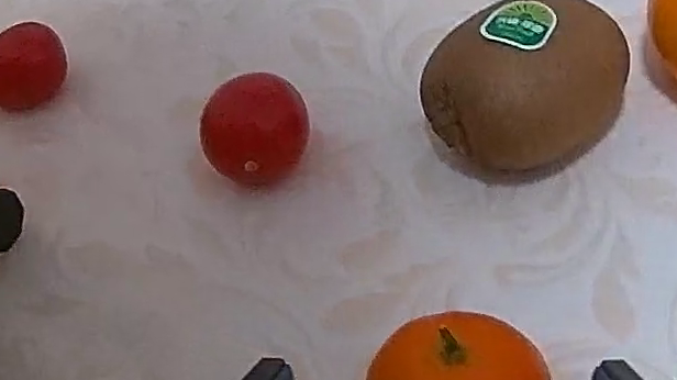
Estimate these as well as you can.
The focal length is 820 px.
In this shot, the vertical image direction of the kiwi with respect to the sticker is down.
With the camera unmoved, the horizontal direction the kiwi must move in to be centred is left.
